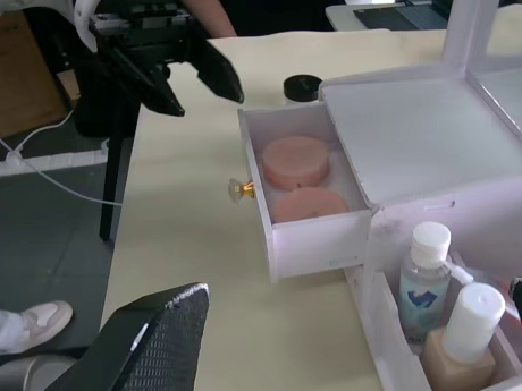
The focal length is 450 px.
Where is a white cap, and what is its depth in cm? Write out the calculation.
Position in the image: (479, 309)
Endpoints: (452, 313), (493, 332)
Span in pixels = √((493 - 452)² + (332 - 313)²) = 45 px
Actual span ≈ 2.3 cm
Distance from the camera = focal length × actual span / span in pixels = 450 × 2.3 / 45 = 23.0 cm
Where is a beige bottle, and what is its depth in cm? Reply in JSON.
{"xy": [459, 364], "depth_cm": 25.3}
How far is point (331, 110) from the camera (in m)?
0.347
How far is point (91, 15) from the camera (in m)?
0.331
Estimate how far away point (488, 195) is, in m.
0.283
